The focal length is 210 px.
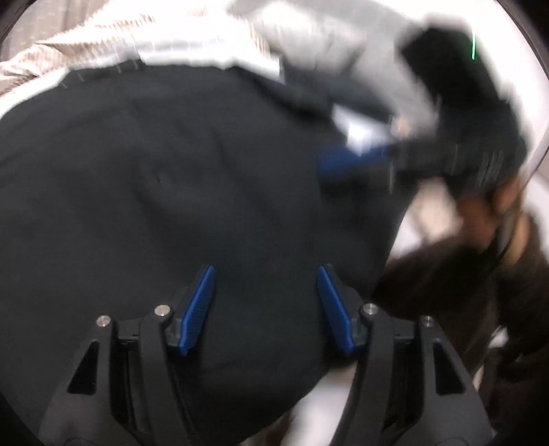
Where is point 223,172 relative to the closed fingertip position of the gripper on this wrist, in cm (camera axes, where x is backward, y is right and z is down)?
(-8.9, -4.7, -8.1)

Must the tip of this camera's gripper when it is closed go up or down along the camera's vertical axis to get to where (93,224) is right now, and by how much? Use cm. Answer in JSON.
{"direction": "up", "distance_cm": 2.7}

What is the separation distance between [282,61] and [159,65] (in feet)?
2.34

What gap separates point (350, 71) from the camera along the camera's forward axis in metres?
0.86

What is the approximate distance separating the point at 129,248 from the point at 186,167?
10.9 cm

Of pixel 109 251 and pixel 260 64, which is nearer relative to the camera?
pixel 109 251

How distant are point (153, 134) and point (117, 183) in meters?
0.10

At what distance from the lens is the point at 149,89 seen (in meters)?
0.31

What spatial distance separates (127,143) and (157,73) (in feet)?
1.01

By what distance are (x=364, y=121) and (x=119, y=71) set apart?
642mm

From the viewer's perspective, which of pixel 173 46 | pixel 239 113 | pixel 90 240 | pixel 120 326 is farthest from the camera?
pixel 173 46

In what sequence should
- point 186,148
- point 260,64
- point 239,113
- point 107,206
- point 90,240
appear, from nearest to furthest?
point 90,240
point 107,206
point 186,148
point 239,113
point 260,64

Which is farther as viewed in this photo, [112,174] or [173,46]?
[173,46]

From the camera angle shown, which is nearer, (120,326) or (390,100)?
(120,326)

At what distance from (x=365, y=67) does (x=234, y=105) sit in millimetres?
934

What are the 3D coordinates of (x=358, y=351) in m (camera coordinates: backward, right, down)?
(-0.062, 0.035, 0.052)

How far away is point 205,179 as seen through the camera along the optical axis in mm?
206

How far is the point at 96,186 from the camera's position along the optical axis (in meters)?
0.15

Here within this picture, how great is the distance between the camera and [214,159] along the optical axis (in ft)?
0.76

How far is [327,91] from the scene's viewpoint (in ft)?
1.67

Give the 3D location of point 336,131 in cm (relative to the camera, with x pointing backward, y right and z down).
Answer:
(-37.5, 13.6, -16.6)

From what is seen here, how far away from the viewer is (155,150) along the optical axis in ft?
0.70

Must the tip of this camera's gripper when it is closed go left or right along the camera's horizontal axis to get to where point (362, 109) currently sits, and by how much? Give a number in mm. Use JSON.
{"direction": "right", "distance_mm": 261}

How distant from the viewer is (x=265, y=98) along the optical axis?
1.261ft

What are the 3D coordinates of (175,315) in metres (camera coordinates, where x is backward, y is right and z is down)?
(-0.074, -0.038, 0.042)

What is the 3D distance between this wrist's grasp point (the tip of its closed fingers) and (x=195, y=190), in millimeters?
108

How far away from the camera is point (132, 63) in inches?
14.20
